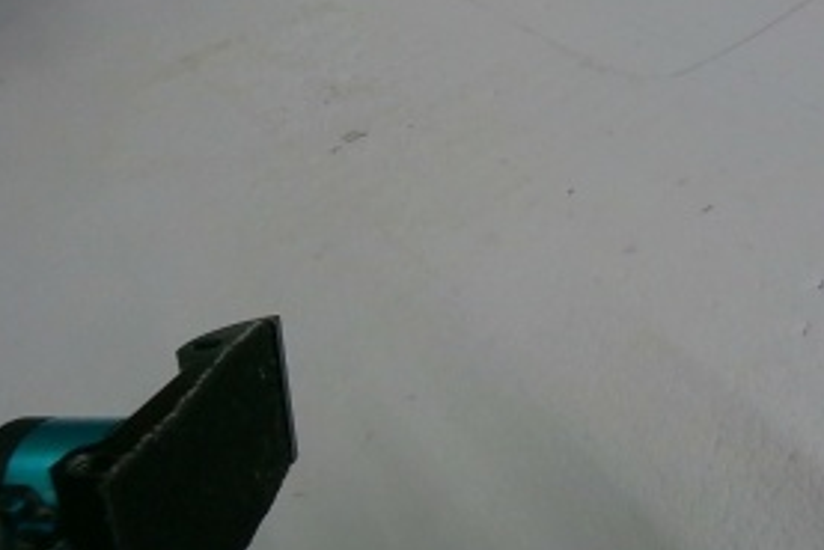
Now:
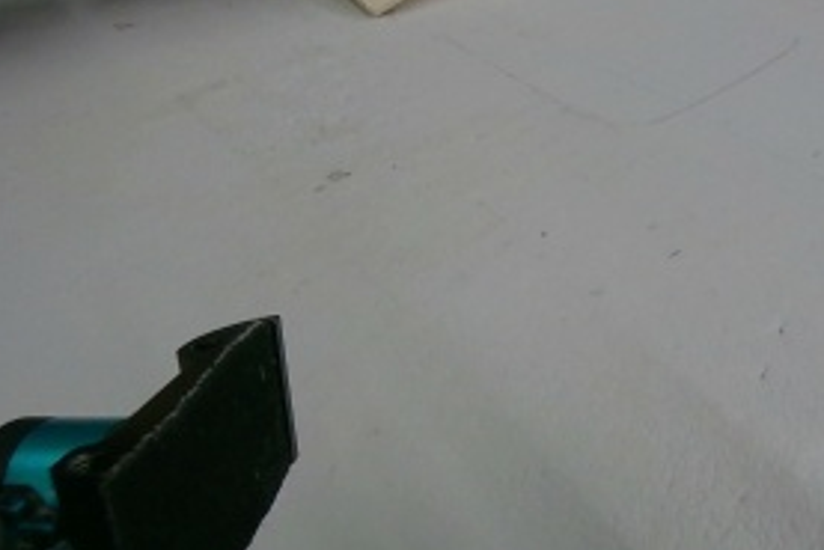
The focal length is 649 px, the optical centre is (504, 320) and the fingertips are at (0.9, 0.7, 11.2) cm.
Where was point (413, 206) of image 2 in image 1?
[433, 166]
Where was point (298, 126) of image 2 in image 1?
[309, 86]
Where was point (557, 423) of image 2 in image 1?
[596, 385]
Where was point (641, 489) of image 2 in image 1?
[685, 449]
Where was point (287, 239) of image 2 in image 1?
[304, 203]
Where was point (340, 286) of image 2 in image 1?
[363, 250]
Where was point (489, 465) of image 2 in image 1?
[527, 430]
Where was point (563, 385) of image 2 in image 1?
[601, 345]
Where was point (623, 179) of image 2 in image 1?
[649, 133]
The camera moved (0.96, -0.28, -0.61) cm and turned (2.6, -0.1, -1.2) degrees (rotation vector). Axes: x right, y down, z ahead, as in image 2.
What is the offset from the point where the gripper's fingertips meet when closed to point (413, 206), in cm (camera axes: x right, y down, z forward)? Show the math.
In image 1: (433, 166)
Lens distortion: small
Corrected for the turn = (433, 166) rotated by (-2.6, 0.1, 1.2) degrees = (438, 195)
Disparity in x = 438 - 413 = 25 px
Pixels from centre = 438 - 504 = -66 px
Depth = (focal length × move right - pixels from centre × move ahead) / disparity = (649 × 0.96 - (-66) × (-0.61)) / 25 = (623.04 - 40.26) / 25 = 582.78 / 25 = 23.3 cm
Right of the camera = (x - centre x) × depth / focal length = (413 - 504) × 23.3 / 649 = -3.3 cm
Down from the camera = (y - centre y) × depth / focal length = (206 - 320) × 23.3 / 649 = -4.1 cm
From the fingertips = (right, down, depth) - fingertips = (-3.3, -4.1, 23.3) - (0.9, 0.7, 11.2) = (-4.2, -4.8, 12.1) cm
Between the fingers? no
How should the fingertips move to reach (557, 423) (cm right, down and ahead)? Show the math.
In image 1: (596, 385)
Lens distortion: small
Corrected for the turn = (596, 385) rotated by (-2.6, 0.1, 1.2) degrees = (596, 417)
Disparity in x = 596 - 557 = 39 px
Pixels from centre = 596 - 504 = 92 px
Depth = (focal length × move right - pixels from centre × move ahead) / disparity = (649 × 0.96 - 92 × (-0.61)) / 39 = (623.04 - (-56.12)) / 39 = 679.16 / 39 = 17.4 cm
Right of the camera = (x - centre x) × depth / focal length = (557 - 504) × 17.4 / 649 = 1.4 cm
Down from the camera = (y - centre y) × depth / focal length = (423 - 320) × 17.4 / 649 = 2.8 cm
From the fingertips = (right, down, depth) - fingertips = (1.4, 2.8, 17.4) - (0.9, 0.7, 11.2) = (0.5, 2.1, 6.2) cm
Between the fingers? no
